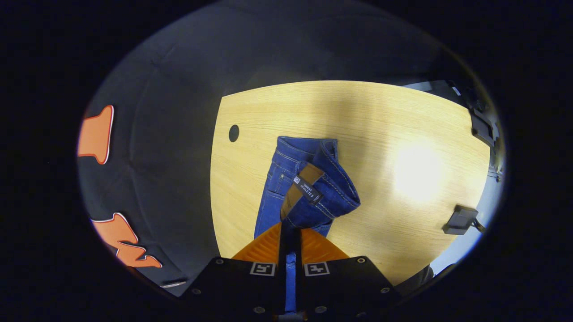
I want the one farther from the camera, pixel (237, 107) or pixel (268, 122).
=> pixel (237, 107)
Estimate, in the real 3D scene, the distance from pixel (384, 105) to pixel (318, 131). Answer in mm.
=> about 133 mm
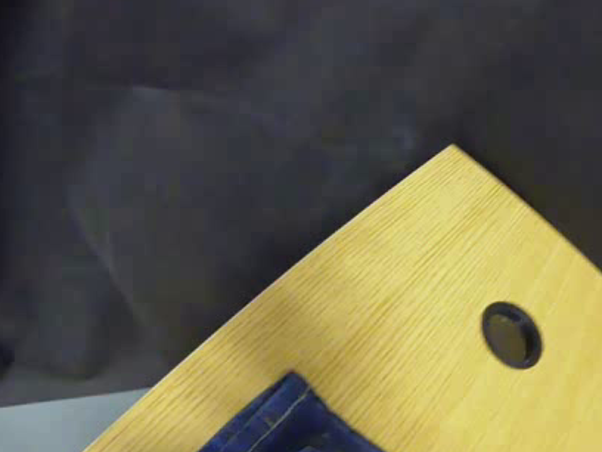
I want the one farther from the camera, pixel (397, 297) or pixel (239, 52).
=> pixel (239, 52)
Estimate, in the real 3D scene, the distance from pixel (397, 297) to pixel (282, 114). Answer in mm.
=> about 276 mm
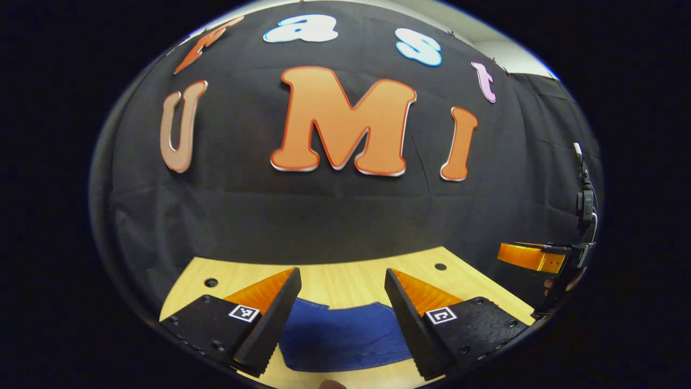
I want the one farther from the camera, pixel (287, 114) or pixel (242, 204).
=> pixel (242, 204)
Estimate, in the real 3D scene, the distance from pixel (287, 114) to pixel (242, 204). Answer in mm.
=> about 319 mm
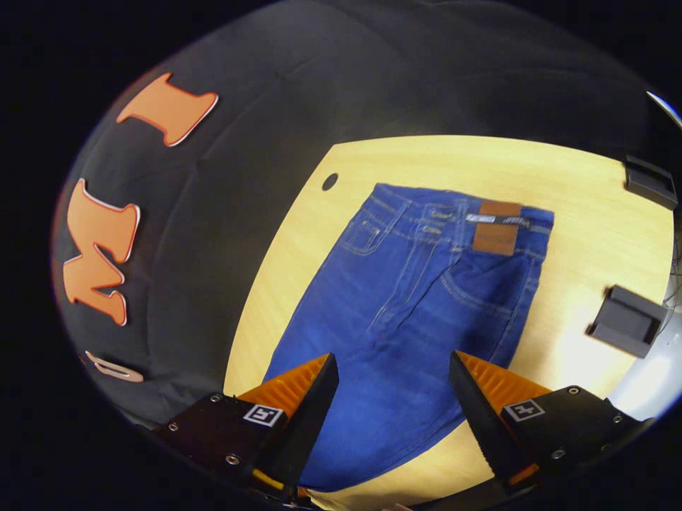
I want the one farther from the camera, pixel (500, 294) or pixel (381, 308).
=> pixel (381, 308)
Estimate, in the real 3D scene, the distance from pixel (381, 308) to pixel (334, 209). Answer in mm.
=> about 270 mm
